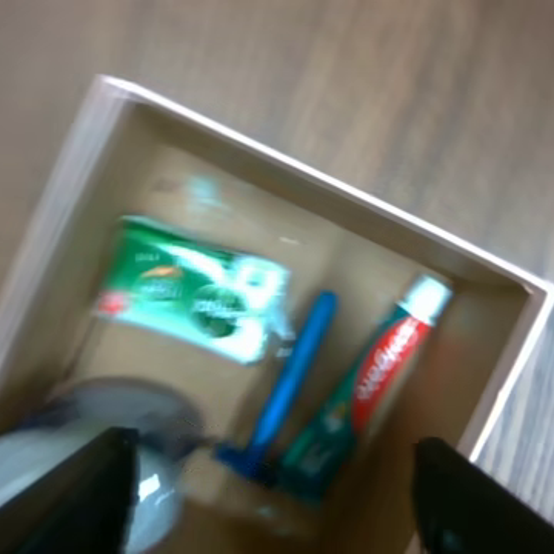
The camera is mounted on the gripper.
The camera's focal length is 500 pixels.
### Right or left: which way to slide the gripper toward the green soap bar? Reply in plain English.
The green soap bar lies to the gripper's left.

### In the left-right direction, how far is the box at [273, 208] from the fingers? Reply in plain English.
In the left-right direction, the box is displaced from the claw by 0.001 m to the right.

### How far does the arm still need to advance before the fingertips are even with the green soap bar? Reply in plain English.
Ignoring sideways offset, the green soap bar is ahead of the fingertips along the gripper's pointing direction by 0.159 m.

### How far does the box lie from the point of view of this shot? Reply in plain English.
The photo places the box at a depth of 0.285 m.

